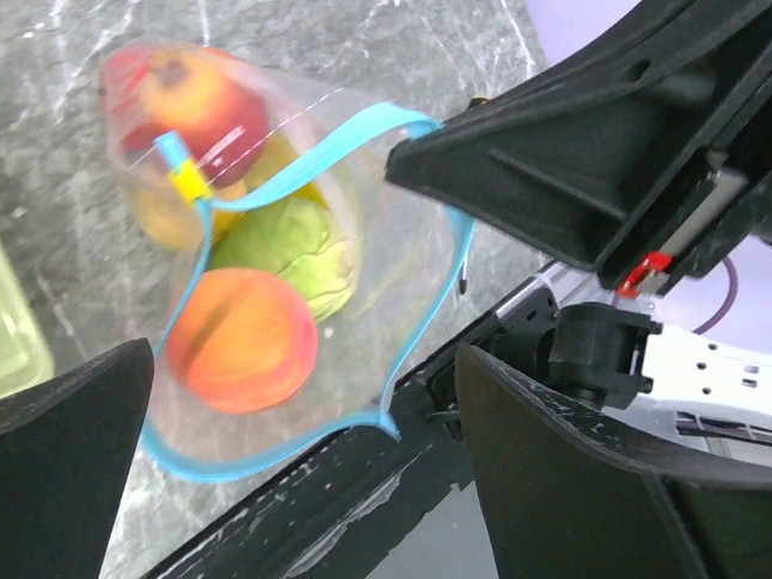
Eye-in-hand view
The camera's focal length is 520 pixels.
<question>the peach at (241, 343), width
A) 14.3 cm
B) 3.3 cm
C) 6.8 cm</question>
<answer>C) 6.8 cm</answer>
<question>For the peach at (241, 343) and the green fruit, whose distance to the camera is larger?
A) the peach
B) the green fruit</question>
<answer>B) the green fruit</answer>
